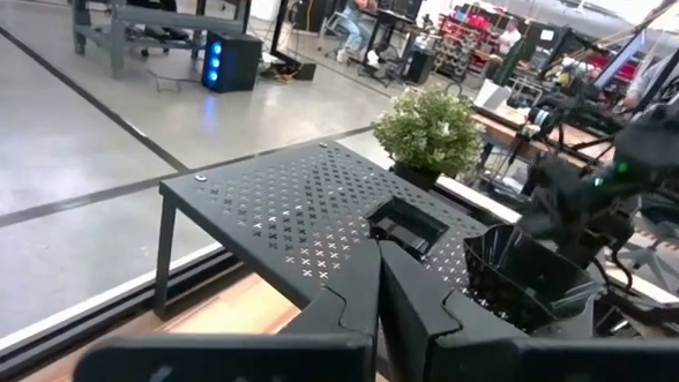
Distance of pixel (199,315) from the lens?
Around 1.2ft

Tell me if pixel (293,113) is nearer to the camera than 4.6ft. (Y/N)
N

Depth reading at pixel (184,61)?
Around 12.2ft

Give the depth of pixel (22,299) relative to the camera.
Around 4.1ft

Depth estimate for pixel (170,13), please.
Around 9.9ft

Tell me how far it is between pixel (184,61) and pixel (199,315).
Around 12.7ft

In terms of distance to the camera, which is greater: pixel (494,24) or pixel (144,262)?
Pixel (494,24)

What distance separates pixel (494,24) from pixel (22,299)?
Around 15.3ft

